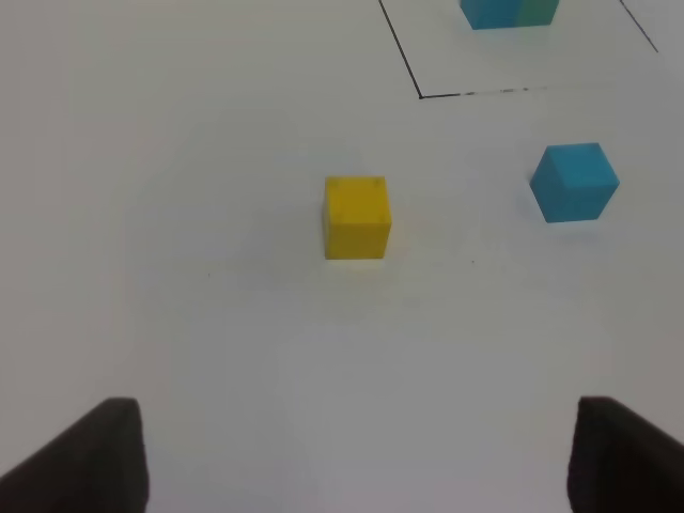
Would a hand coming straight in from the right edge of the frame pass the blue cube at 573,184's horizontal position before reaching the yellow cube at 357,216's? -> yes
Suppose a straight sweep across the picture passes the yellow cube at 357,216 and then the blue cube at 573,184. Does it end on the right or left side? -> right
